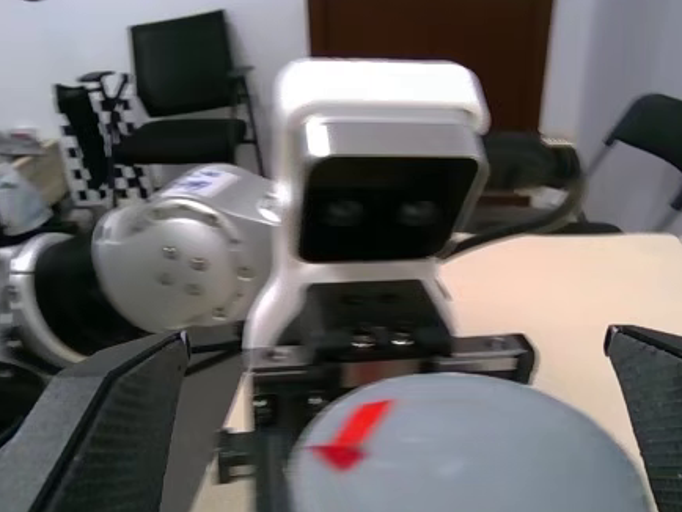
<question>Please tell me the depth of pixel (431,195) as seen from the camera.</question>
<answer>14.4 cm</answer>
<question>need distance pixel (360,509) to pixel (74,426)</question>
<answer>3.4 cm</answer>
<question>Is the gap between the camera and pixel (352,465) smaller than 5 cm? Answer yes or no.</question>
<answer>No</answer>
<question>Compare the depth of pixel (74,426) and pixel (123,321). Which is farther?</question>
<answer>Pixel (123,321)</answer>
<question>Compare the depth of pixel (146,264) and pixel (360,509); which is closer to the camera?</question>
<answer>Pixel (360,509)</answer>
